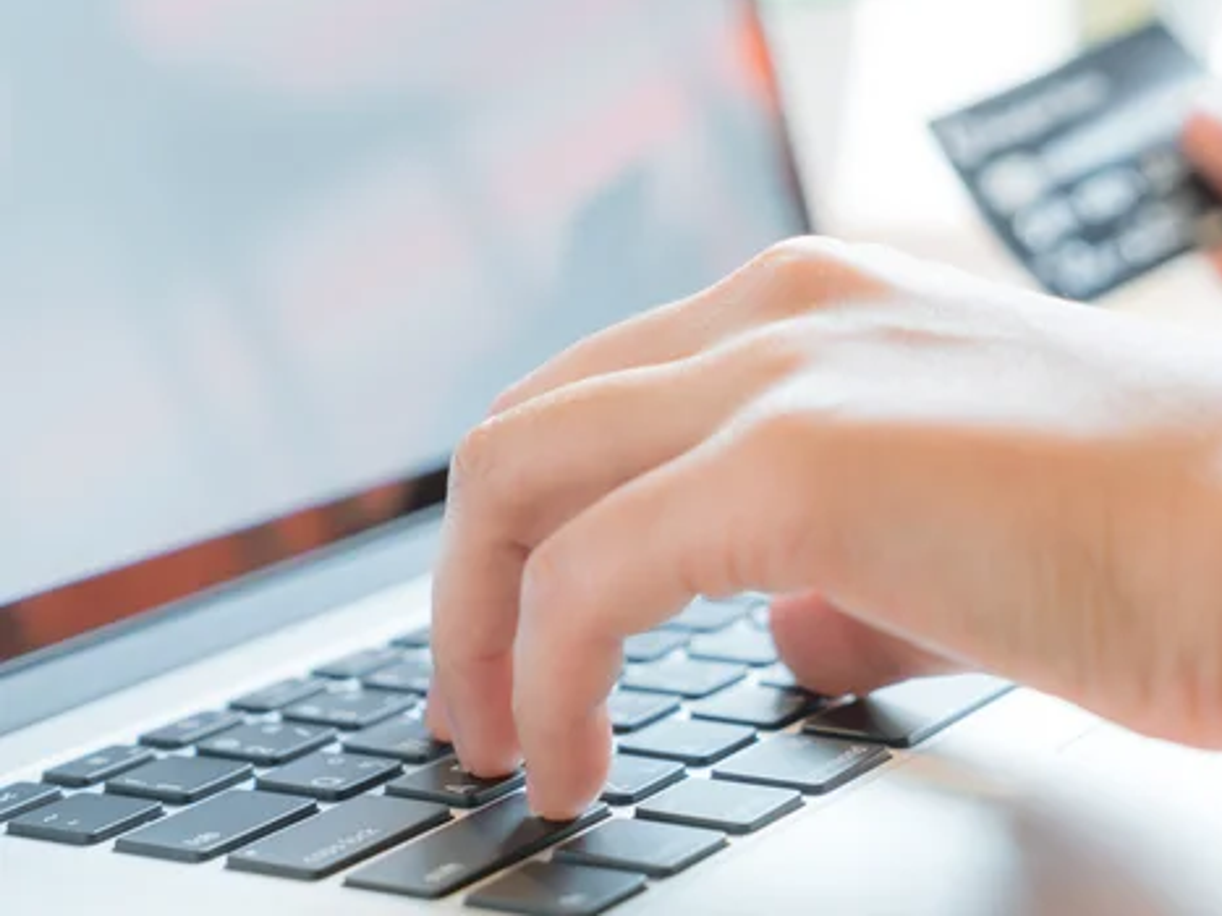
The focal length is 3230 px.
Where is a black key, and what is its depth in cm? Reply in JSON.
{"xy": [469, 849], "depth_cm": 50.0}
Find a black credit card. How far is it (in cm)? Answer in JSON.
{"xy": [1092, 166], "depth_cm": 71.5}
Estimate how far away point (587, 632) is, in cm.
50.7
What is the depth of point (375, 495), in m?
0.65
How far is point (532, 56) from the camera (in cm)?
71.2
